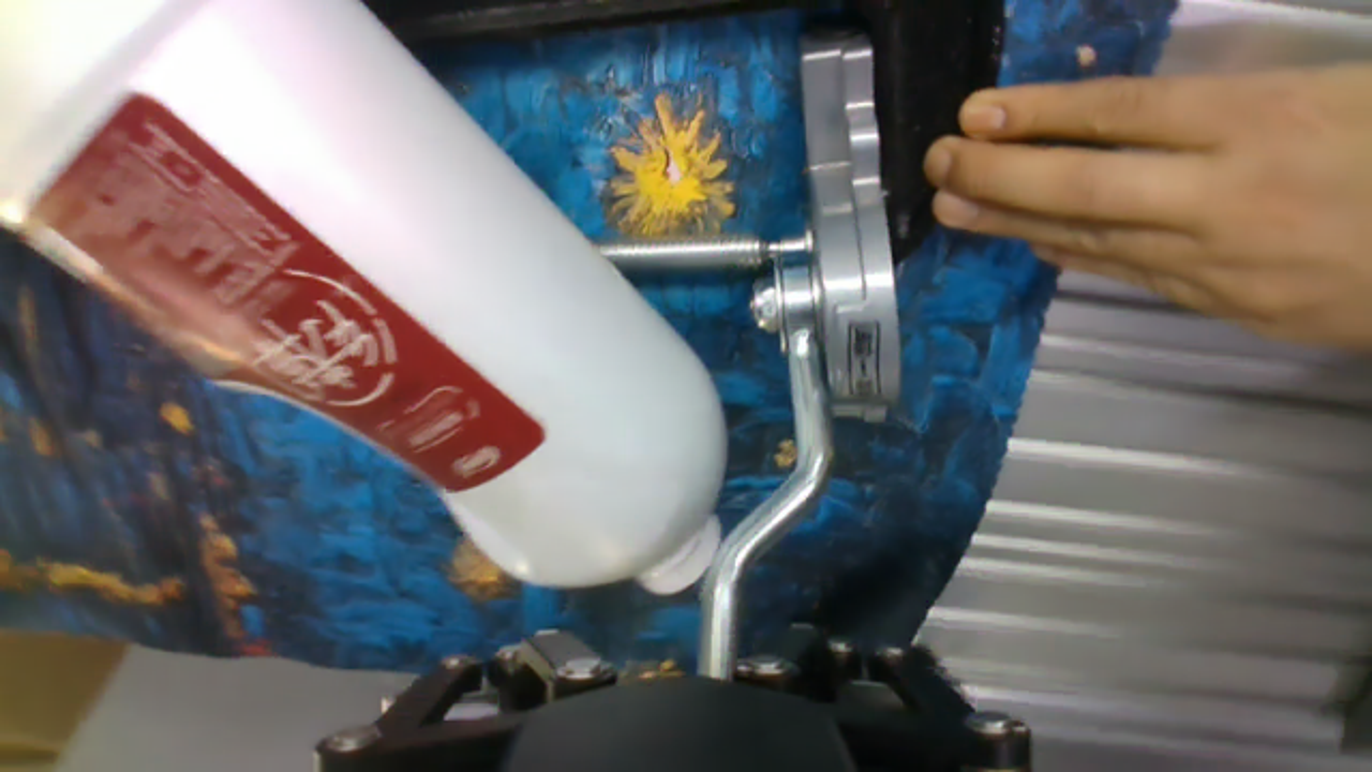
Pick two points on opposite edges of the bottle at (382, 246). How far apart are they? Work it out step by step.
Actual size ~ 9.6 cm
Edge pixels: (273, 395), (474, 122)
Size in pixels = sqrt((474 - 273)**2 + (395 - 122)**2) = 339 px
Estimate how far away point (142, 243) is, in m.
0.24
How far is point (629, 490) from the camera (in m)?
0.31
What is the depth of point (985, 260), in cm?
36.1
